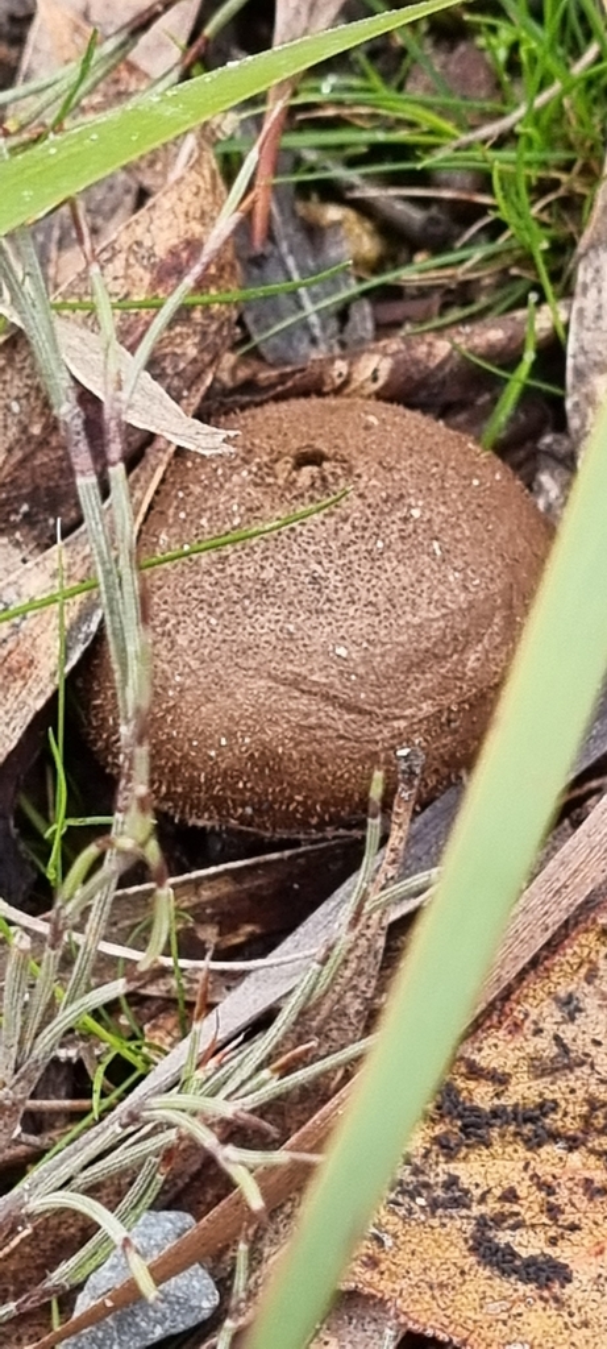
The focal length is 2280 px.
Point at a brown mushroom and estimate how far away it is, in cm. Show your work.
Pixel: (328, 613)
Opposite edges: (170, 810), (465, 439)
Apparent size = √((465 − 170)² + (810 − 439)²) = 474 px
Actual size ≈ 4.1 cm
Distance = focal length × actual size / apparent size = 2280 × 4.1 / 474 = 19.7 cm
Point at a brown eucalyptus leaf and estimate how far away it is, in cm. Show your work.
Pixel: (144, 395)
Opposite edges: (55, 323), (220, 452)
Apparent size = √((220 − 55)² + (452 − 323)²) = 209 px
Actual size ≈ 1.8 cm
Distance = focal length × actual size / apparent size = 2280 × 1.8 / 209 = 19.6 cm
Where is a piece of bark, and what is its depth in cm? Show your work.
Pixel: (391, 366)
Opposite edges: (208, 395), (553, 336)
Apparent size = √((553 − 208)² + (395 − 336)²) = 350 px
Actual size ≈ 3.4 cm
Distance = focal length × actual size / apparent size = 2280 × 3.4 / 350 = 22.1 cm
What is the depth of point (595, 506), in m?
0.13
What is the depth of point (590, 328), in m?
0.22
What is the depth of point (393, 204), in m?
0.24
